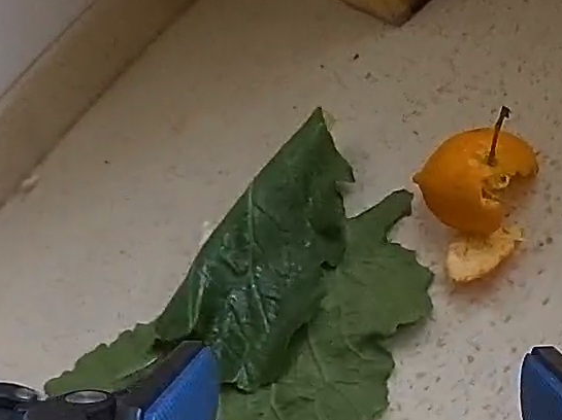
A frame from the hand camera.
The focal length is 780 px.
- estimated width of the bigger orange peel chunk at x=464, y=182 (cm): 3.4
